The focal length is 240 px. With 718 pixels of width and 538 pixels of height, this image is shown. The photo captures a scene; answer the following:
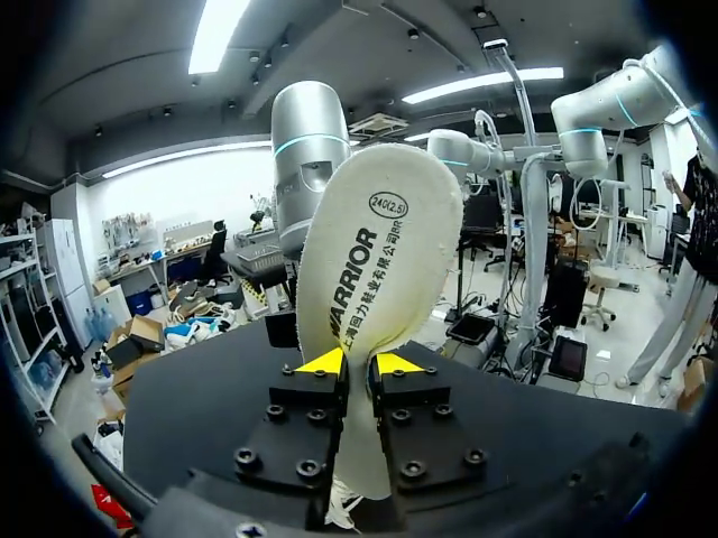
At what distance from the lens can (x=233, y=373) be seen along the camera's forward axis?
43.8 cm

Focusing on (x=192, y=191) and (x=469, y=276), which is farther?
(x=192, y=191)

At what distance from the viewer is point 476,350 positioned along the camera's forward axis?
102.2cm

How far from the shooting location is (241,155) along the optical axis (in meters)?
4.031

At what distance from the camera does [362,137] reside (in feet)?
18.621

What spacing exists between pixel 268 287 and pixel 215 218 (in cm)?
354.5

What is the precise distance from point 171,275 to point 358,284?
4.463 metres

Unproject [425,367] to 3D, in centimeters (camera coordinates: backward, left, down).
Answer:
(-41.5, -12.4, 20.0)

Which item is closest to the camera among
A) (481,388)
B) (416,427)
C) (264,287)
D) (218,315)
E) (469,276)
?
(416,427)

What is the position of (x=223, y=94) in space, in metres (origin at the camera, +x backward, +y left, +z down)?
(-2.855, 2.420, -2.982)

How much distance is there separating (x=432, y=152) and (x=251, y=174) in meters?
4.664

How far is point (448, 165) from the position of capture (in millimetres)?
579

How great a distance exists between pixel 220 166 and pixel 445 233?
500.6 centimetres

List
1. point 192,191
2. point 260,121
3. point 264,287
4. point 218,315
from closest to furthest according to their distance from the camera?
point 218,315
point 264,287
point 192,191
point 260,121

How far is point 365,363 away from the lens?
109mm

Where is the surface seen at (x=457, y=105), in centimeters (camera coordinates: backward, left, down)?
(-376.5, -195.6, -321.8)

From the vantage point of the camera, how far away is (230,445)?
0.828 ft

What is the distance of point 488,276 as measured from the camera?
257.0 cm

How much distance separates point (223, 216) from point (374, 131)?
4096 millimetres

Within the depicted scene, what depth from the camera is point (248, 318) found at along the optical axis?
2226 mm

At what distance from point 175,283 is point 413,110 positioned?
5736 mm

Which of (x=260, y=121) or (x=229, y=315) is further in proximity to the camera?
(x=260, y=121)

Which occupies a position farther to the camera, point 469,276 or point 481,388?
point 469,276
